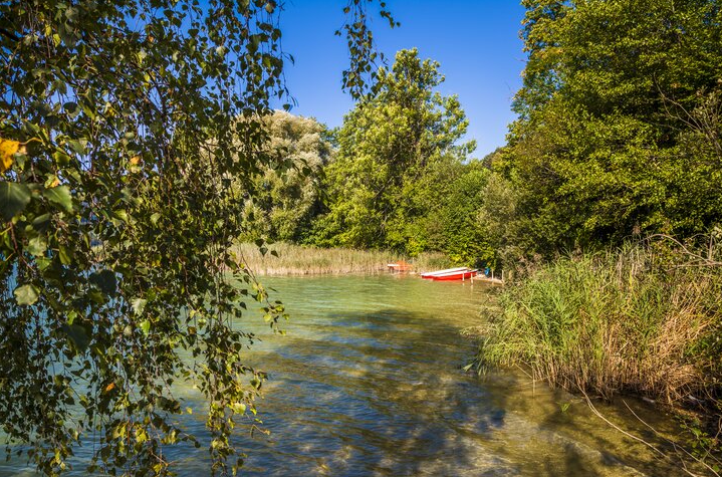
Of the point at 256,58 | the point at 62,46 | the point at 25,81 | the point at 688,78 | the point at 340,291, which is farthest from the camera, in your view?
the point at 340,291

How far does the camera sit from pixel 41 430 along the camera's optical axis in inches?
114

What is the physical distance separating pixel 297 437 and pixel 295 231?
3714 centimetres

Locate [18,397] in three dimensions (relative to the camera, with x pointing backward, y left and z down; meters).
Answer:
(-3.06, 2.10, 0.97)

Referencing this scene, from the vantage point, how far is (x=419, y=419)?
7237 mm

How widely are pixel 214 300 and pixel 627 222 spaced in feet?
50.8

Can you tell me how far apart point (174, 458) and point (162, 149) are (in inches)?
183

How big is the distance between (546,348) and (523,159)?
11.8m

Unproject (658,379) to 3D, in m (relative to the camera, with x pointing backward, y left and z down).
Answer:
(-7.23, -4.41, 2.08)

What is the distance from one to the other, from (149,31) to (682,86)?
14.9 m

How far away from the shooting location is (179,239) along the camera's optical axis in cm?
261

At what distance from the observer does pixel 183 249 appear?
264 centimetres

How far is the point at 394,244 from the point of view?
37831 millimetres

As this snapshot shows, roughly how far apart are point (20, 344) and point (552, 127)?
17603 mm

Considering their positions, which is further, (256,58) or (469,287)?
(469,287)

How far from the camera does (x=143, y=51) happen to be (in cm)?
265

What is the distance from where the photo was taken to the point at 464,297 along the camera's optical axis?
20321 mm

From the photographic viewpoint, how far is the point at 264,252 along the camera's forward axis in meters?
3.09

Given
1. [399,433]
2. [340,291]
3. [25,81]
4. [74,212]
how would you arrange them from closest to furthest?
[74,212], [25,81], [399,433], [340,291]

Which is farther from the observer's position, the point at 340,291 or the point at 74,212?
the point at 340,291

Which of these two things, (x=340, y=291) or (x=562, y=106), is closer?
(x=562, y=106)

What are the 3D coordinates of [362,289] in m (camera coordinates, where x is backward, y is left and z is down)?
(-23.28, -0.06, 2.42)

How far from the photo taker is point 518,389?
8.44m
